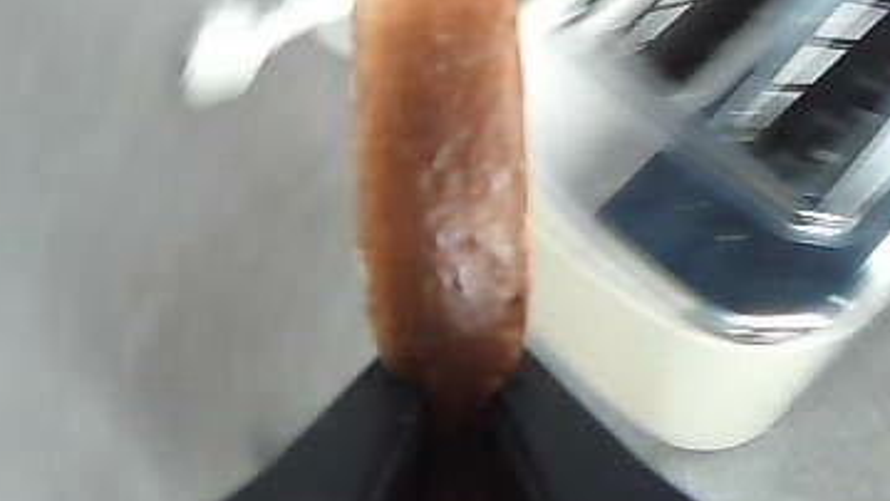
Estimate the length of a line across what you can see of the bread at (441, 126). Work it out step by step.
Actual span ≈ 1.6 cm
Opposite edges: (357, 129), (521, 124)
Span in pixels = √((521 - 357)² + (129 - 124)²) = 164 px
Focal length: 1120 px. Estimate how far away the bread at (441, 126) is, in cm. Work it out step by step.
Depth = focal length · actual span / span in pixels = 1120 · 1.6 / 164 = 10.9 cm
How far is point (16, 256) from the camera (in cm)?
56.9
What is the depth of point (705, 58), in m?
0.386
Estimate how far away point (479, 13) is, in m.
0.113
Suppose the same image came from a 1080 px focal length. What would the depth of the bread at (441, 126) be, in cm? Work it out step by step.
Depth = focal length · actual span / span in pixels = 1080 · 1.6 / 164 = 10.5 cm
